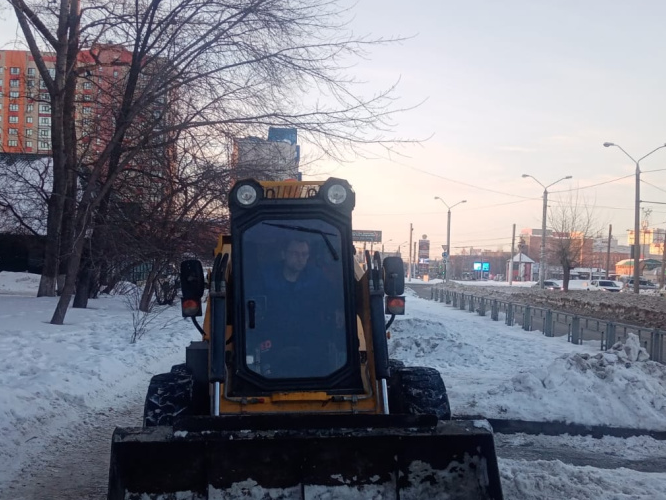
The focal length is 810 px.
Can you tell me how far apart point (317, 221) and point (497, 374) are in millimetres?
8577

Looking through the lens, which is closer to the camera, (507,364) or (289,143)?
(507,364)

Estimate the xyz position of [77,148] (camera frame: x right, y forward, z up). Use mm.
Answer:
(-7836, 24670, 3105)

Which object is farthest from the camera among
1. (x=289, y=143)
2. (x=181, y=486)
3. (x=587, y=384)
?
(x=289, y=143)

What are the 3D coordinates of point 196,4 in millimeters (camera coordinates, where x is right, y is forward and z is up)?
(-2976, 17712, 5327)

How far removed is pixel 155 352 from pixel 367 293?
1099 cm

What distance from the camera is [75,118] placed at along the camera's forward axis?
75.0 feet

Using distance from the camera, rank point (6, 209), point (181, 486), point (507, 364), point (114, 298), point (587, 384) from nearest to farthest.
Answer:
point (181, 486), point (587, 384), point (507, 364), point (6, 209), point (114, 298)

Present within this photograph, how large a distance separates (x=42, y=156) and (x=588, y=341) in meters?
17.9

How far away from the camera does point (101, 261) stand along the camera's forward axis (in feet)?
83.4

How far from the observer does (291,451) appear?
17.8 ft

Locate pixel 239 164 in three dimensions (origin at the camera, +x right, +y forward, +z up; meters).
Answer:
(-2.38, 20.49, 2.16)

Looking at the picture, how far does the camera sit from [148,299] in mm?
24009

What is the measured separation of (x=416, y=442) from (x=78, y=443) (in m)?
4.93

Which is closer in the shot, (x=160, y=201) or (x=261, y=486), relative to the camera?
(x=261, y=486)

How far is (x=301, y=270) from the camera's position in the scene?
253 inches

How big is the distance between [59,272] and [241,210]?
1807 cm

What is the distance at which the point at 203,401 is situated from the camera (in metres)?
6.96

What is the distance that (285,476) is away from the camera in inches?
214

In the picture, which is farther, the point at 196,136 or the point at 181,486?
the point at 196,136

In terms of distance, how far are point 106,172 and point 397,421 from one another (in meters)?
18.3

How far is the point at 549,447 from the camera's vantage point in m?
9.15

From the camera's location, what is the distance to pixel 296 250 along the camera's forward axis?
21.2ft
